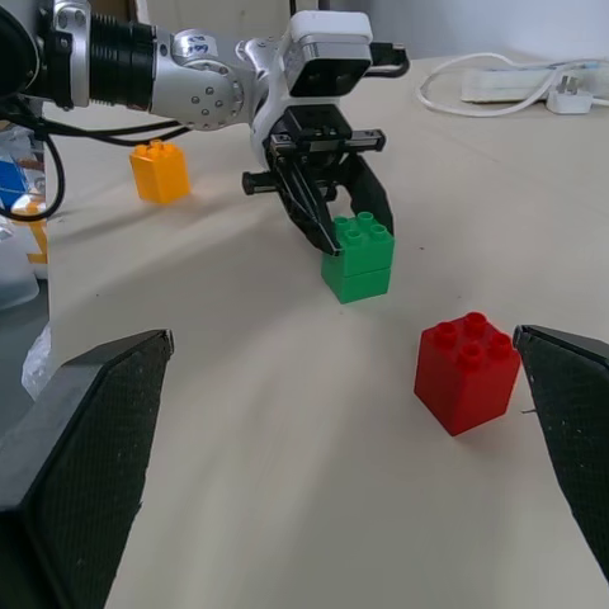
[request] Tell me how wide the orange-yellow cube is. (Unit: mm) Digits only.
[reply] 45
